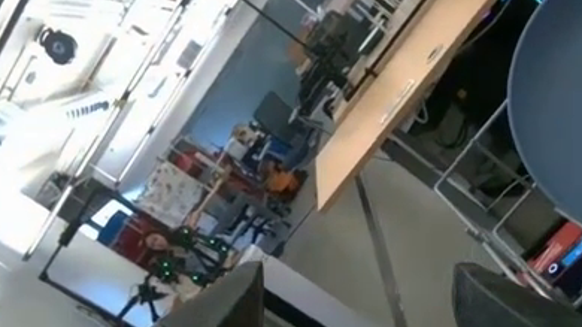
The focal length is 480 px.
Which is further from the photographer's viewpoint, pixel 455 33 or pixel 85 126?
pixel 85 126

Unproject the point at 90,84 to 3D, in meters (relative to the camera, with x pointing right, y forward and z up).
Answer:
(-1.810, 4.522, 0.709)

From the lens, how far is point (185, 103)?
15.217 ft

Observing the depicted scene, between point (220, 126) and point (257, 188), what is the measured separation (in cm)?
71.5

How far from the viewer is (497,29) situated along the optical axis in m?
2.166

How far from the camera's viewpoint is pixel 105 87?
14.797 feet

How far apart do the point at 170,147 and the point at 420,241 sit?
280.3cm

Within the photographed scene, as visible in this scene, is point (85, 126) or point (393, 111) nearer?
point (393, 111)

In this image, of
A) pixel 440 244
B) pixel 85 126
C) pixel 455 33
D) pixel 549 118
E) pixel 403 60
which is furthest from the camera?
pixel 85 126

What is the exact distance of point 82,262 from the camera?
3.835 metres

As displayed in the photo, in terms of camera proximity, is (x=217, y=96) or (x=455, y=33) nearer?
(x=455, y=33)

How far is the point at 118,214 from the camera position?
3938 millimetres

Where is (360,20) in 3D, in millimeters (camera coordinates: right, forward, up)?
(388, 2723, 791)

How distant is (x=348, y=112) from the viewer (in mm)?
2336

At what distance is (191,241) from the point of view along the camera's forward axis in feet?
12.104

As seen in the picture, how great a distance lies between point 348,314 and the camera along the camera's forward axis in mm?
1704

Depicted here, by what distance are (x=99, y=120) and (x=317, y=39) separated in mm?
2541

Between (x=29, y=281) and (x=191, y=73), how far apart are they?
2289 mm

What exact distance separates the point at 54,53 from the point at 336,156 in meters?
2.970

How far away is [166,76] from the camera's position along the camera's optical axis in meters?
4.560

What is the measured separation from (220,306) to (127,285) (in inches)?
160.80

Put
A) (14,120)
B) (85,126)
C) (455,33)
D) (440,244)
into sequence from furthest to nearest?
(85,126), (14,120), (440,244), (455,33)

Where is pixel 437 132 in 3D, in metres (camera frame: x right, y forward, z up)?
(0.652, 2.124, 0.138)
